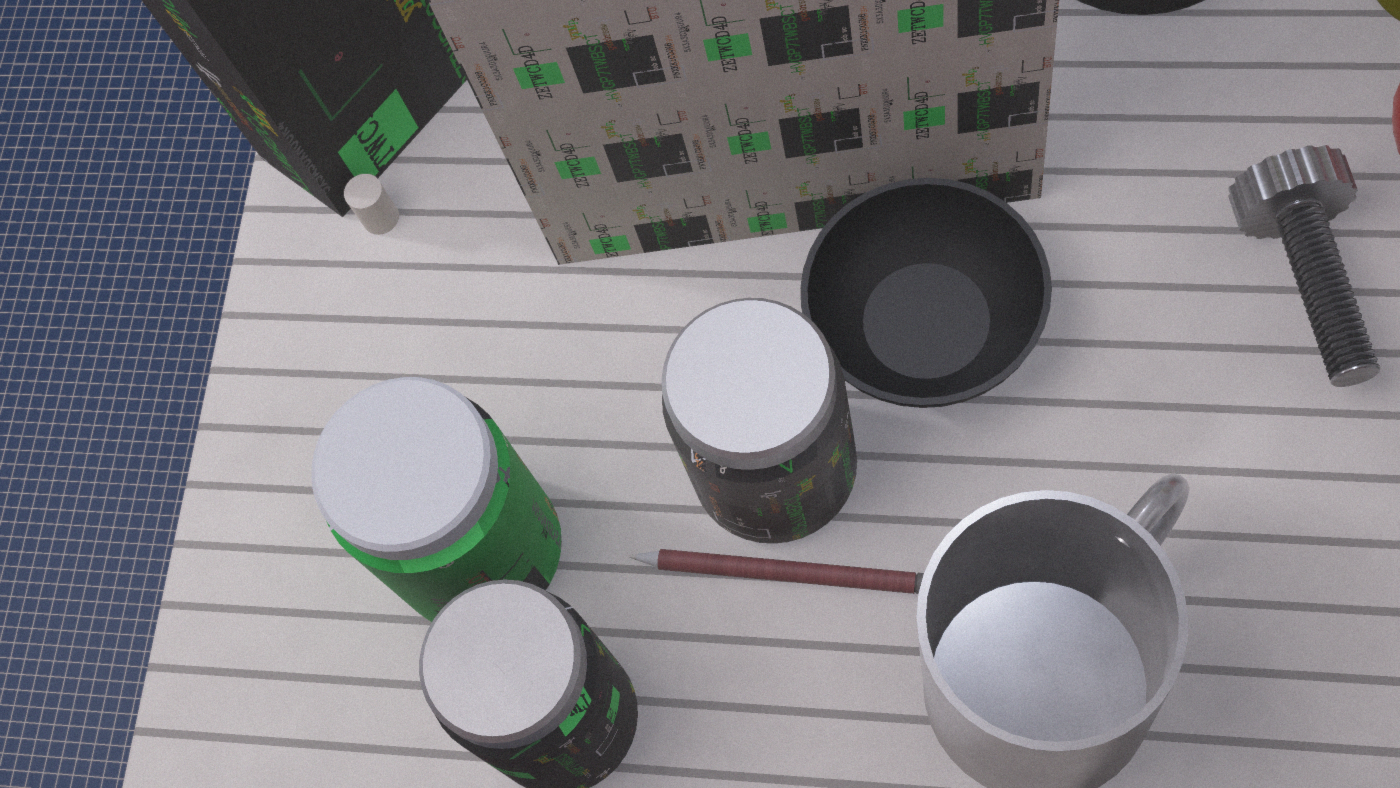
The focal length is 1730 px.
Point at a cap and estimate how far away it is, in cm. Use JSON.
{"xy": [371, 204], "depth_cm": 76.7}
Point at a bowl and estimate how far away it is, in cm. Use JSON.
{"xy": [927, 291], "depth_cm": 73.9}
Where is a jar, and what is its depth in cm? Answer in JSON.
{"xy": [760, 419], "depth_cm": 62.1}
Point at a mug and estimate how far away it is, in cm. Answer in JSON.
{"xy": [1052, 635], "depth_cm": 67.8}
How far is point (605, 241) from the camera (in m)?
0.76
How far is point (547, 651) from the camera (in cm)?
59.6
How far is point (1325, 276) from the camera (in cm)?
68.8
